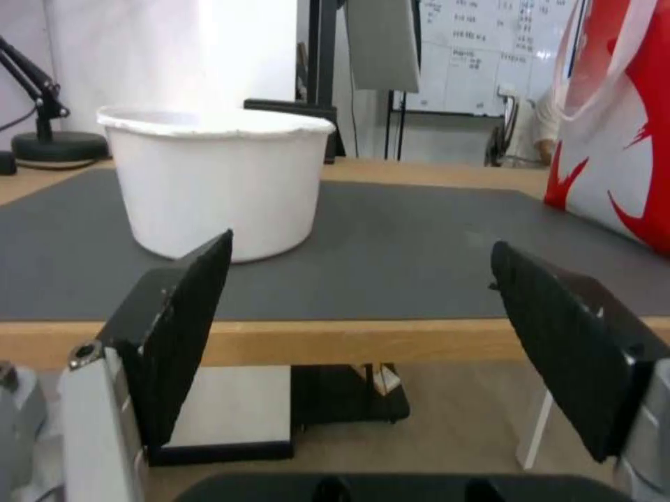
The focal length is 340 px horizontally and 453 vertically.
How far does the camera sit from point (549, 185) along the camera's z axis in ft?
1.905

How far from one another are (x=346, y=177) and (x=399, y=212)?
0.188 metres

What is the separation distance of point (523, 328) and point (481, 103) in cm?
332.1

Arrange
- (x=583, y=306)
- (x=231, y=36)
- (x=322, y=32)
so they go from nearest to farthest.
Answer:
1. (x=583, y=306)
2. (x=231, y=36)
3. (x=322, y=32)

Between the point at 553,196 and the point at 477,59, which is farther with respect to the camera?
the point at 477,59

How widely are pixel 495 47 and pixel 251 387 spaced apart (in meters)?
2.960

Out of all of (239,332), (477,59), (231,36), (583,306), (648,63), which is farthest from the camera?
(477,59)

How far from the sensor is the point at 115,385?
7.1 centimetres

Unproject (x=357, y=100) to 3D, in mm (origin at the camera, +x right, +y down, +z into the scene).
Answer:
(209, -1019, 3045)

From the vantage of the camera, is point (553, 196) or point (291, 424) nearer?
point (553, 196)

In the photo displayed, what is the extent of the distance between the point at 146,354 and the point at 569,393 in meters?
0.109

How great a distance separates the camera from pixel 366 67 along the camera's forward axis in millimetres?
2032

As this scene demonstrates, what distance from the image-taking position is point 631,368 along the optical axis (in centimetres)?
7.3

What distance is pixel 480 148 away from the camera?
3.322 meters

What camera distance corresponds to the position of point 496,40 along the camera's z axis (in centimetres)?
288.6

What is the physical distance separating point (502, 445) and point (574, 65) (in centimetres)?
110.7

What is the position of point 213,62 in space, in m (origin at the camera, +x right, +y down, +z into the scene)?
(-0.281, -0.331, 0.788)

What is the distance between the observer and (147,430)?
83 millimetres

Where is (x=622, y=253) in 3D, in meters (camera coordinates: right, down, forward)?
(0.344, 0.002, 0.403)

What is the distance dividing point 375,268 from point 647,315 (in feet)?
0.779

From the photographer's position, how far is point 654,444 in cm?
7.3

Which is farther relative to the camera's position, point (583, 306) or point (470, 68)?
point (470, 68)

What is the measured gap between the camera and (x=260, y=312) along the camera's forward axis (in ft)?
0.867
